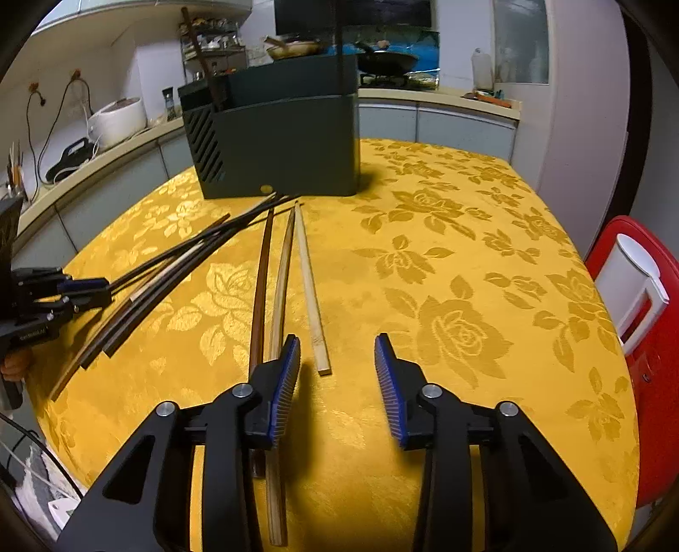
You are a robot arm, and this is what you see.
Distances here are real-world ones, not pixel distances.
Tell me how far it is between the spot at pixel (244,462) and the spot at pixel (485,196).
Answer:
13.7 in
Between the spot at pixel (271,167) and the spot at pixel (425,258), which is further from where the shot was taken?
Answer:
the spot at pixel (271,167)
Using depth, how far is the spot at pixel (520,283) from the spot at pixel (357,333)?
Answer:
5.5 in
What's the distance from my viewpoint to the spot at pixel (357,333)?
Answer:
5.9 in
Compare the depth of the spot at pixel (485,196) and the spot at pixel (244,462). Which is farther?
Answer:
the spot at pixel (485,196)
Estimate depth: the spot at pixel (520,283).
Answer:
6.7 in
